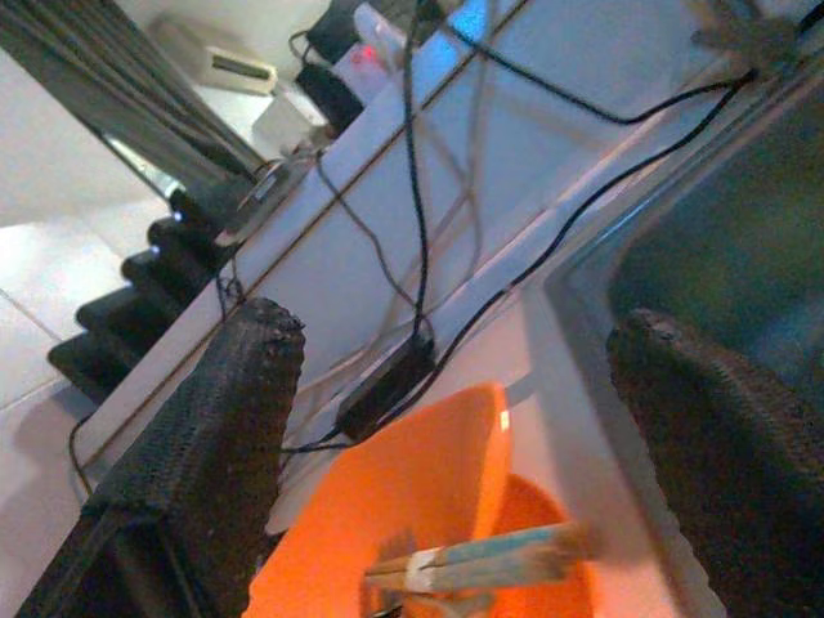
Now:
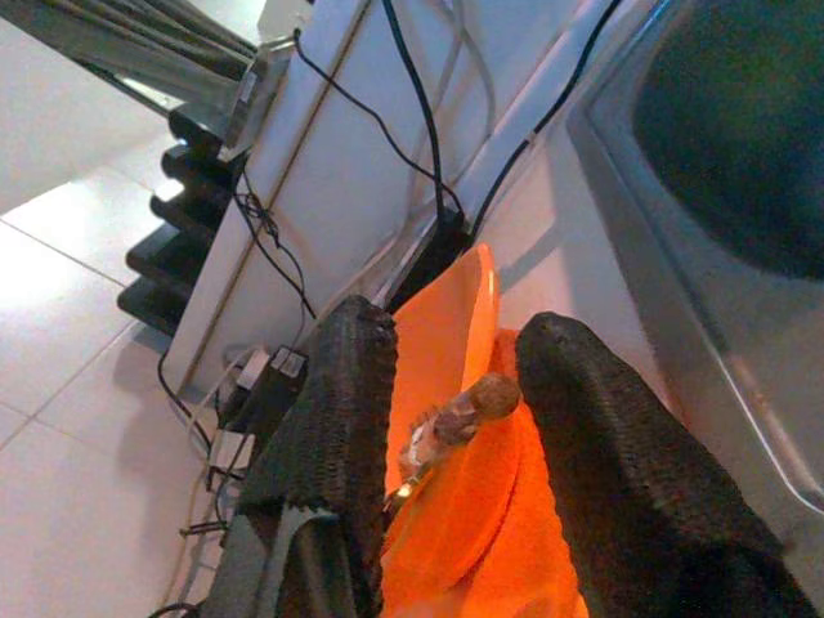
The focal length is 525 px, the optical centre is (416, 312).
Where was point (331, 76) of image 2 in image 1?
[340, 194]
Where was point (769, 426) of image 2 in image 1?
hidden
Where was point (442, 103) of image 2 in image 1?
[437, 241]
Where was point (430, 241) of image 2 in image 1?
[398, 362]
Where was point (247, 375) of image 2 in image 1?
hidden
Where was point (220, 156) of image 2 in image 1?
[218, 240]
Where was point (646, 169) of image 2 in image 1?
hidden
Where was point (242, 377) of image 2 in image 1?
hidden
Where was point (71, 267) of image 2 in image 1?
[4, 307]
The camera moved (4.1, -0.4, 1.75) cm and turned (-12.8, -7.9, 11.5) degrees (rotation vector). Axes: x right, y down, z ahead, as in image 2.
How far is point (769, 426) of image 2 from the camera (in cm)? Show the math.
In image 1: hidden, so can't triangulate
Estimated depth ≈ 12.6 cm
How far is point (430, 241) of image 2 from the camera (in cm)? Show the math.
In image 1: (398, 362)
Lens distortion: small
Without the rotation = (398, 362) rotated by (12.8, 7.9, -11.5) degrees = (469, 240)
Shift in x = 469 − 430 = 39 px
Pixels from centre = 469 − 416 = 53 px
Depth = (focal length × move right − pixels from centre × move ahead) ÷ shift = (525 × 4.1 − 53 × 1.75) ÷ 39 = (2152.5 − 92.75) ÷ 39 = 2059.75 ÷ 39 = 52.8 cm
